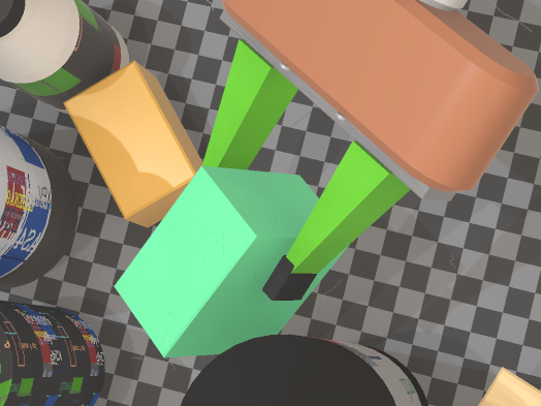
Work out how far the bottle at <31, 30> is from the camera's viewpoint. Use cm. No need to be exact.
Estimated at 59 cm.

Work out how far the box at <219, 261> is from the camera's viewpoint. Use cm. No need to be exact.
Estimated at 53 cm.

Work out how far the block at <135, 142> is from the camera's viewpoint. Use cm. No need to be exact.
Estimated at 65 cm.

Work out how far pixel <276, 174> is from the camera's viewpoint. Use cm. No need to be exact.
Estimated at 58 cm.

